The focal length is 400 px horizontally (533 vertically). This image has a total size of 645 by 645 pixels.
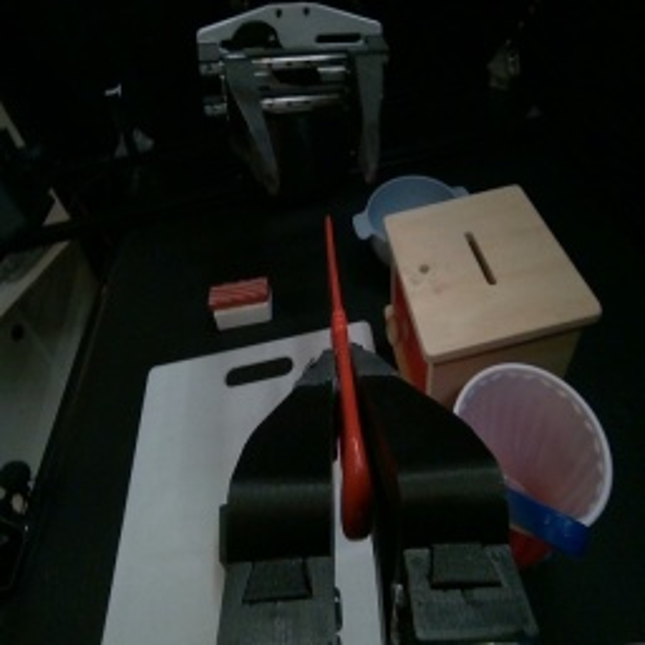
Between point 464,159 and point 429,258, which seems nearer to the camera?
point 429,258

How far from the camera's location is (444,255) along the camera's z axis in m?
0.366

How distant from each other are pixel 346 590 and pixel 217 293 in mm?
295

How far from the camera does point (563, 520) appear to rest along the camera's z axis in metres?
0.193

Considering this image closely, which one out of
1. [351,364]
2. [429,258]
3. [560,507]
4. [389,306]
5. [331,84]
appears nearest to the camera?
[351,364]

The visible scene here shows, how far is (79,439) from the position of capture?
1.426 feet

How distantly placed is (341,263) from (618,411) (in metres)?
0.341

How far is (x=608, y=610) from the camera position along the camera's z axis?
303 mm

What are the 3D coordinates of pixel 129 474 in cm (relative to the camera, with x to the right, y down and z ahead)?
(-20.3, 11.8, 40.6)

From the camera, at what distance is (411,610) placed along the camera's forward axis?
6.8 cm

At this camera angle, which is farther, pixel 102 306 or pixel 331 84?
pixel 102 306

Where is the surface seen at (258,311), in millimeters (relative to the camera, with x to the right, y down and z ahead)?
(-83, -11, 492)

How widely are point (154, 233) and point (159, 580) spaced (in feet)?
1.389

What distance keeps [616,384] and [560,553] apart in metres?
0.165

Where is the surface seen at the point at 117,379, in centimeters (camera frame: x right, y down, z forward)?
(-25.3, 5.1, 47.6)

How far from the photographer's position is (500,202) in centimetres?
39.2

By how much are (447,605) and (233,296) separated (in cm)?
44.2

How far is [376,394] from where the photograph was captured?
0.335 ft

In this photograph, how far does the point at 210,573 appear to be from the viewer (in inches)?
13.62

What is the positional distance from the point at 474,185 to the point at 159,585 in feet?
1.908

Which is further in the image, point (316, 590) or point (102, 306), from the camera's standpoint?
point (102, 306)

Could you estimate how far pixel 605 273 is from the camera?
494 mm

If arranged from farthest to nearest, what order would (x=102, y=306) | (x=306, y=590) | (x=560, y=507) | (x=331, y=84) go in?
(x=102, y=306) → (x=560, y=507) → (x=331, y=84) → (x=306, y=590)
